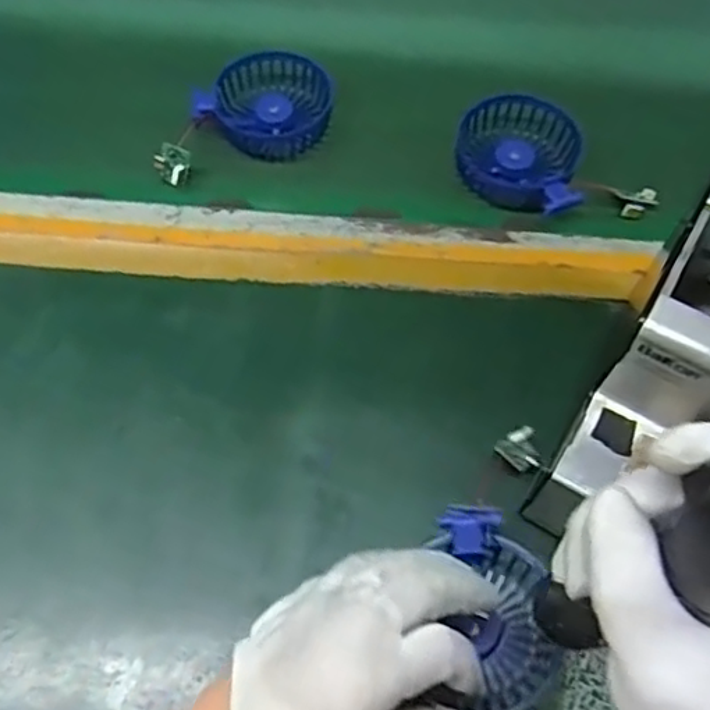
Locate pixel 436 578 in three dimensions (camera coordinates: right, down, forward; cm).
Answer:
(3.7, 10.1, 35.9)

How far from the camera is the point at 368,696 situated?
33.0 centimetres

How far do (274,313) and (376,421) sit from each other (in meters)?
0.100

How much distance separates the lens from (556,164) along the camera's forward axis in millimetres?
559

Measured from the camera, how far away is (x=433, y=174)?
0.592m

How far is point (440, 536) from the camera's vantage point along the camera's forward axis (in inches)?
16.35

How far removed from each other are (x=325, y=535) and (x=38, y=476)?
0.576 feet

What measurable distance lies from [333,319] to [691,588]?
318 millimetres

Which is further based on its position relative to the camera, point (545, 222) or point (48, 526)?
point (545, 222)

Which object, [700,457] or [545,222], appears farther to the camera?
[545,222]

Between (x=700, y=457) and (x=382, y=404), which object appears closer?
(x=700, y=457)

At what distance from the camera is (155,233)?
54.2cm

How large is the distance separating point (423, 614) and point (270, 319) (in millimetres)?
234

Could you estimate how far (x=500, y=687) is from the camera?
0.412m

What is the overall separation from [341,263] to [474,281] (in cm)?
8.9

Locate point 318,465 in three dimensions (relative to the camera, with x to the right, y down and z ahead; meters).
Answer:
(-0.022, 0.066, 0.473)

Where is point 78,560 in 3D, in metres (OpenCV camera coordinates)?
(-0.157, 0.117, 0.449)

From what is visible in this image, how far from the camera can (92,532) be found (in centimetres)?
45.6

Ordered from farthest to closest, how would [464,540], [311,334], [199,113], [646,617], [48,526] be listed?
[199,113], [311,334], [48,526], [464,540], [646,617]

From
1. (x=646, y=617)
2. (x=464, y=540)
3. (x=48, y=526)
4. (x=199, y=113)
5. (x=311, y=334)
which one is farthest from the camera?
(x=199, y=113)

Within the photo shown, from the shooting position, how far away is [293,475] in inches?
18.50

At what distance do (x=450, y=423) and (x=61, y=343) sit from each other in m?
0.254

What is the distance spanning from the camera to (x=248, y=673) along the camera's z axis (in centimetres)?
35.7
